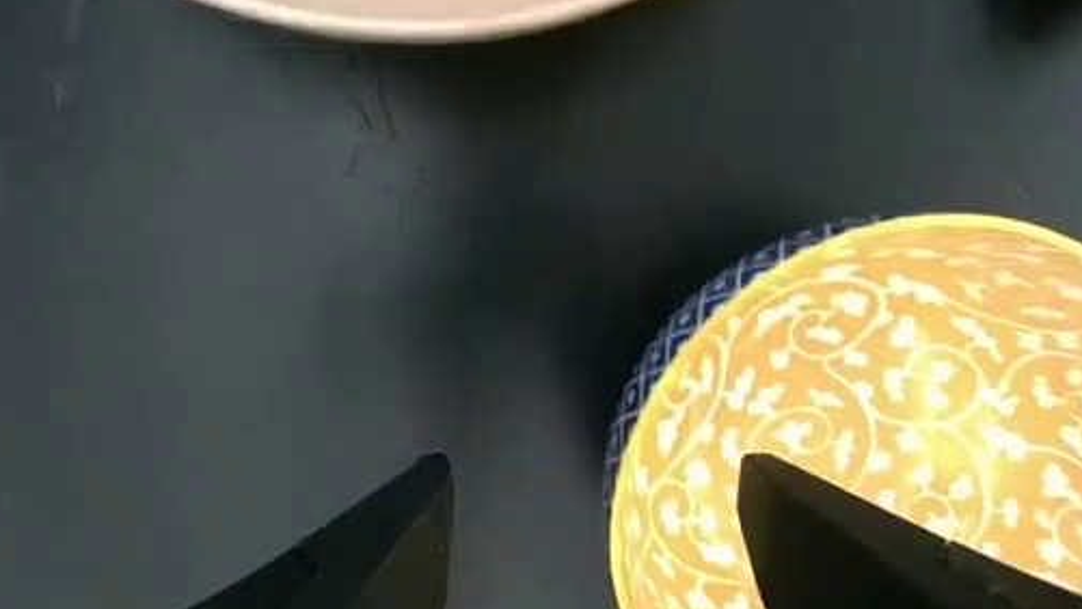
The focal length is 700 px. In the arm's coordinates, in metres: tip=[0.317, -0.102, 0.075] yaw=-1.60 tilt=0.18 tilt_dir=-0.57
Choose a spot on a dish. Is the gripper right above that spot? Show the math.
Dish: pixel (903, 407)
Going straight down, the gripper lands at: (549, 385)
Gap right in the picture ≈ 0.090 m
Gap up in the picture ≈ -0.005 m
Picture right, in the arm's axes = (cos(yaw), sin(yaw)) = (cos(-1.60), sin(-1.60)) = (-0.029, -1.000)
Picture up, in the arm's axes = (-sin(yaw), cos(yaw)) = (1.000, -0.029)
Move = gap right × picture right + gap up × picture up = 0.090 × (-0.029, -1.000) + (-0.005) × (1.000, -0.029) = (-0.008, -0.090) m
Goal = tip + move = (0.317, -0.102) + (-0.008, -0.090) = (0.309, -0.192) m
Length of the move = √((-0.008)² + (-0.090)²) = 0.090 m
Lined up (within 0.02 m)? 0.090 ≥ 0.02, so no
